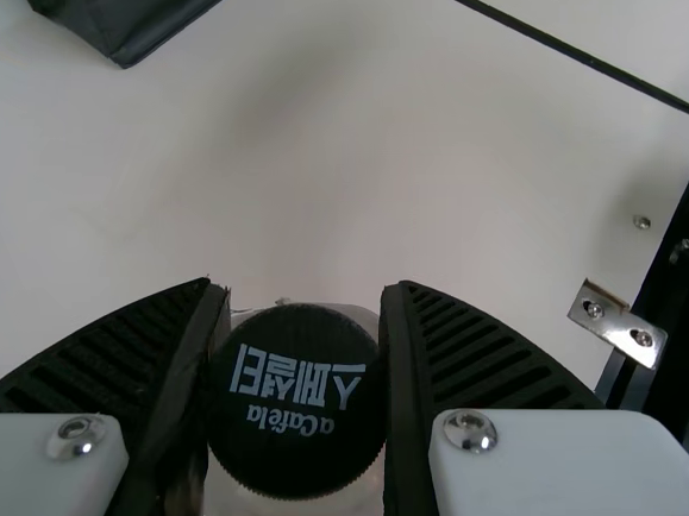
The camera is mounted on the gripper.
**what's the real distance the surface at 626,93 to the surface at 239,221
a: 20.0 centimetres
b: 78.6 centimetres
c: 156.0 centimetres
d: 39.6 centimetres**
d

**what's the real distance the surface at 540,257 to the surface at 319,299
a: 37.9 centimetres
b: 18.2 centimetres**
b

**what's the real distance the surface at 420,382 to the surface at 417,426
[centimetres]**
1.0 centimetres

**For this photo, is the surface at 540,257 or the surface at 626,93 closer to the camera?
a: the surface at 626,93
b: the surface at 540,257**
b

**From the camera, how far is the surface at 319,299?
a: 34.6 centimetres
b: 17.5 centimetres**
a

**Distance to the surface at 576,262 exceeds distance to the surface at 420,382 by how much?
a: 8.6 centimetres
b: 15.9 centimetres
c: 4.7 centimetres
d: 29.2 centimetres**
d

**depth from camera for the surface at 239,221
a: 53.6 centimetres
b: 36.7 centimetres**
b

